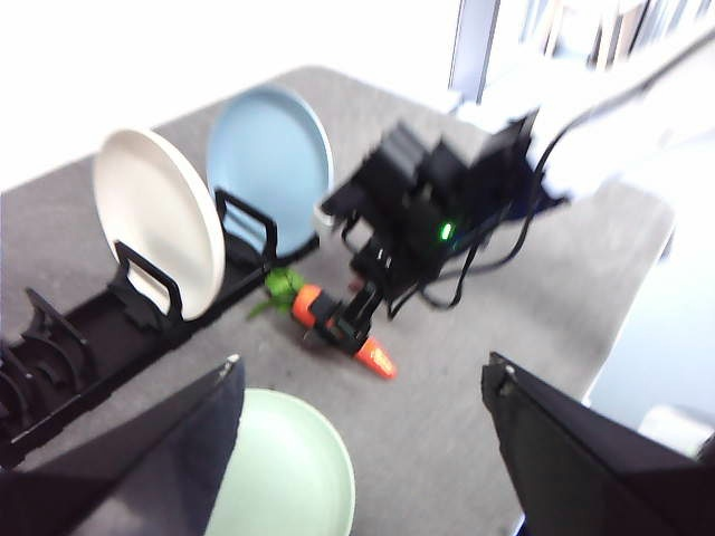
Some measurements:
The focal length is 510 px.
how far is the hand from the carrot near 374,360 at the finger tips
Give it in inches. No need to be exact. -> roughly 16 inches
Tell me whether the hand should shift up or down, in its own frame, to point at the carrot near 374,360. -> down
